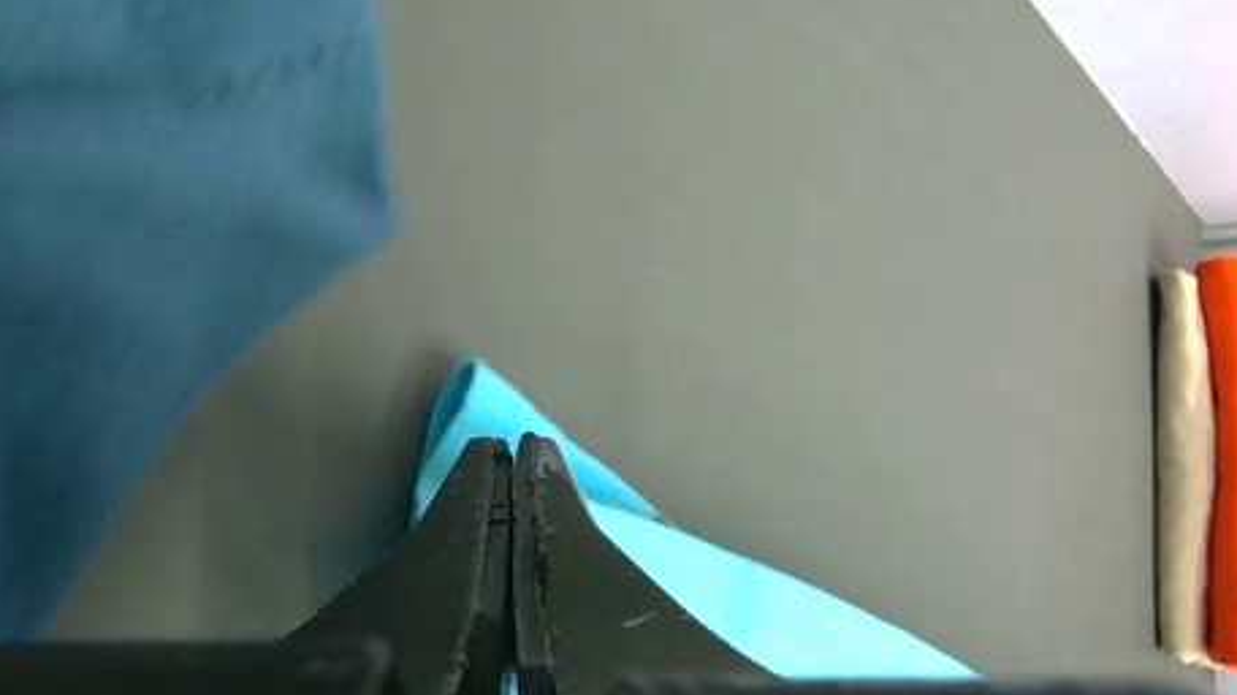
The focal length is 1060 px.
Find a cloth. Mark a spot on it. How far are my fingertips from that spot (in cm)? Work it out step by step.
Where the fingertips would meet: at (511, 464), depth ≈ 14.9 cm
Cloth: at (1181, 351), depth ≈ 63.7 cm
Ahead = object depth - fingertip depth = 63.7 - 14.9 = 48.8 cm
Right of the fingertips ≈ 40.9 cm
Down from the fingertips ≈ -0.5 cm
Distance = sqrt(ahead^2 + right^2 + down^2) = sqrt(48.8^2 + 40.9^2 + (-0.5)^2) = 63.7 cm
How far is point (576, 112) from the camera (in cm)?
22.1
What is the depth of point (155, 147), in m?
0.14
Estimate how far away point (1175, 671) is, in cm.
66.2
